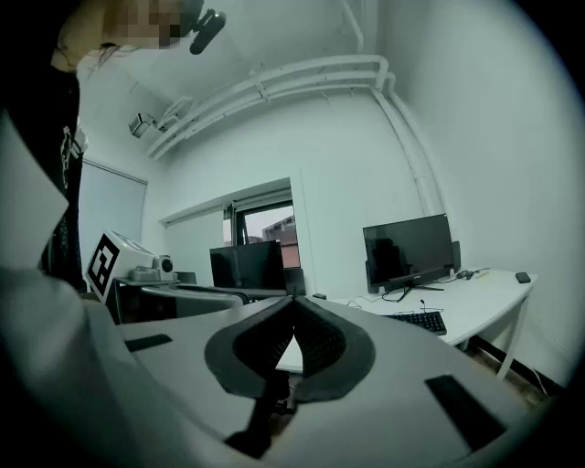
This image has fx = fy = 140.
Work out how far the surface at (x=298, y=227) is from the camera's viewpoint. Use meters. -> 1.132 m
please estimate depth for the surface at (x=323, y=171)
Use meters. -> 1.160 m
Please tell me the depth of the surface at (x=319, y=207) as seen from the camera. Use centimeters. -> 112.7 cm
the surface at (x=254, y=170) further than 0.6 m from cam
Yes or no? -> yes
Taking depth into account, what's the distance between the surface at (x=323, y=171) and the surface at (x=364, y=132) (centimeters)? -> 61.9 cm
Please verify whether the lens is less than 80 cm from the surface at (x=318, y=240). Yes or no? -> no
